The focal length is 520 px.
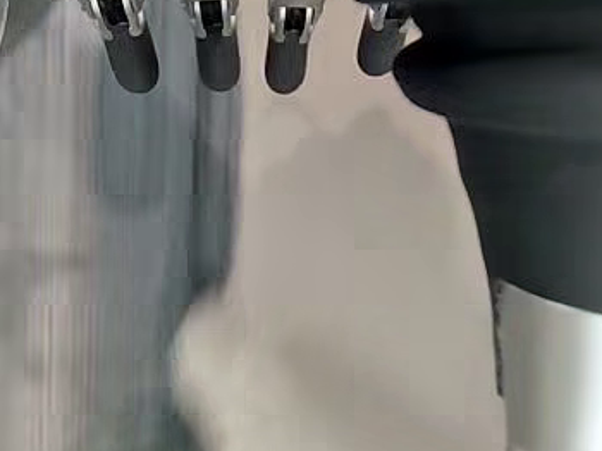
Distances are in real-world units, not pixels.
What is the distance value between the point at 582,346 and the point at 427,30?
0.044 meters

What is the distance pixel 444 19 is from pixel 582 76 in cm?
1.6

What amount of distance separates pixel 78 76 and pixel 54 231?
0.184 metres

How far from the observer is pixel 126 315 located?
654 mm

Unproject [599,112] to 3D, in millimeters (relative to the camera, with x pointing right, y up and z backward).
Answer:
(30, 12, -54)

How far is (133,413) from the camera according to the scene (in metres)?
0.685

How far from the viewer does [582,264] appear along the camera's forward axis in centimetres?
6.5

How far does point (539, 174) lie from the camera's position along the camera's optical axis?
63 millimetres

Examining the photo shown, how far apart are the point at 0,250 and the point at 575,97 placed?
635 mm

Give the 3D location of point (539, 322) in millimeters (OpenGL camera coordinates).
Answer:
(31, -13, -73)

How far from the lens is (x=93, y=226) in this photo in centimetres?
61.6

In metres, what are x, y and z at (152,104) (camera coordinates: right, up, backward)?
(-0.185, 0.150, -0.621)

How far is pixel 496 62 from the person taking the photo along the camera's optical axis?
58 mm

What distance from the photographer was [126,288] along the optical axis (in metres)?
0.648

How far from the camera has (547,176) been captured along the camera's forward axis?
2.46 inches

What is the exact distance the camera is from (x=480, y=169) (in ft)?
0.230
